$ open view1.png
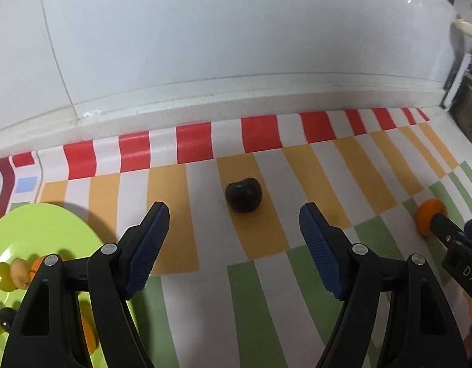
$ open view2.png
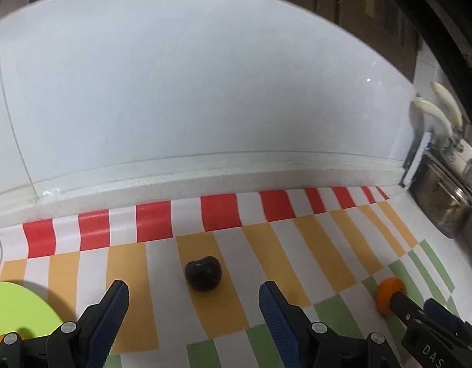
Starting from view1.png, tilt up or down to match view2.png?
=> Up
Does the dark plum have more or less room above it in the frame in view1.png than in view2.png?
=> Less
